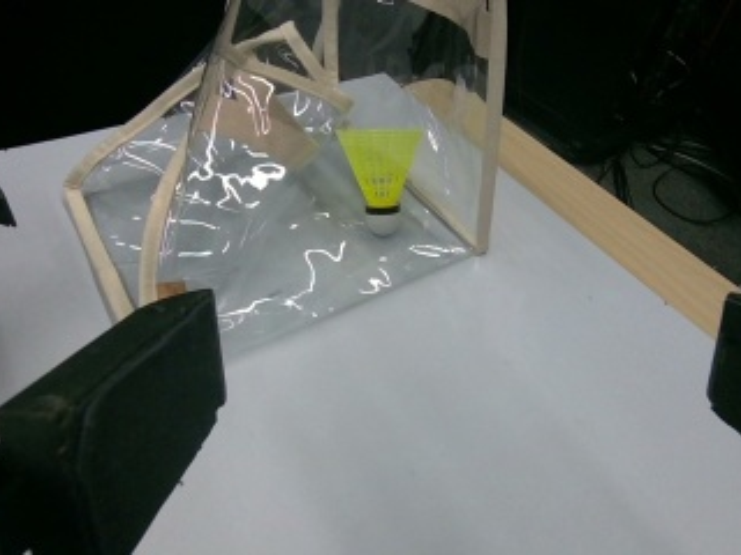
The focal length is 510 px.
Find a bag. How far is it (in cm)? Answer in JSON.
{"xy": [288, 190], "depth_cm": 42.0}
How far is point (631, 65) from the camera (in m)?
1.478
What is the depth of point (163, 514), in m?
0.243
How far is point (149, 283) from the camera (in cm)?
29.0
